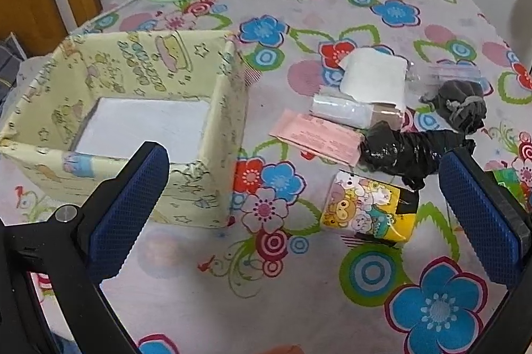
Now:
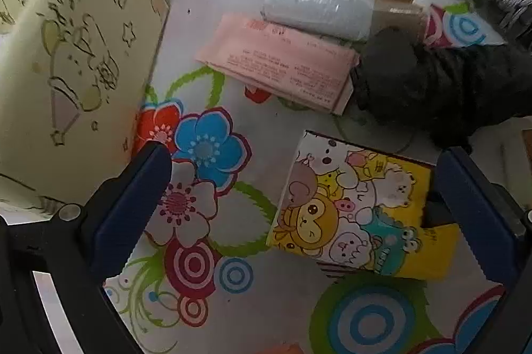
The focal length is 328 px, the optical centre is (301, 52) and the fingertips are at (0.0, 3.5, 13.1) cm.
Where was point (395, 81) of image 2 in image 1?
[383, 149]
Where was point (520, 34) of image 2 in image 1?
[460, 123]
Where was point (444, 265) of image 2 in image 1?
[407, 233]
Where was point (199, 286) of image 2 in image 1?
[276, 253]
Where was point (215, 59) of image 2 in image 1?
[283, 135]
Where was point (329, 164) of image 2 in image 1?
[350, 184]
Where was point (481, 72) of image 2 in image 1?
[429, 144]
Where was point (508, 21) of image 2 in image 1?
[453, 116]
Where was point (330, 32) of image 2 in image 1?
[348, 123]
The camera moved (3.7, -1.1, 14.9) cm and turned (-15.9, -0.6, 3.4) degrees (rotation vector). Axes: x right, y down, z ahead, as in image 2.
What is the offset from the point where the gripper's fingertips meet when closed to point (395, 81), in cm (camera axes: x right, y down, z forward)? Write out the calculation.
Match in image 1: (383, 149)
Lens distortion: too large to triangulate
Estimated depth ≈ 13.4 cm
Right of the camera ≈ 4.0 cm
Down from the camera ≈ 1.3 cm
Offset = (right, down, depth) − fingertips = (4.0, 1.3, 13.4) − (0.0, 3.5, 13.1) = (4.0, -2.2, 0.3) cm
If I closed now, would that point be between the fingertips? no
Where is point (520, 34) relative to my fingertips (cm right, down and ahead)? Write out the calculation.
Match in image 1: (460, 123)
Lens distortion: too large to triangulate
Estimated depth ≈ 17.2 cm
Right of the camera ≈ 13.7 cm
Down from the camera ≈ -1.1 cm
Offset = (right, down, depth) − fingertips = (13.7, -1.1, 17.2) − (0.0, 3.5, 13.1) = (13.7, -4.6, 4.1) cm
If I closed now, would that point be between the fingertips? no
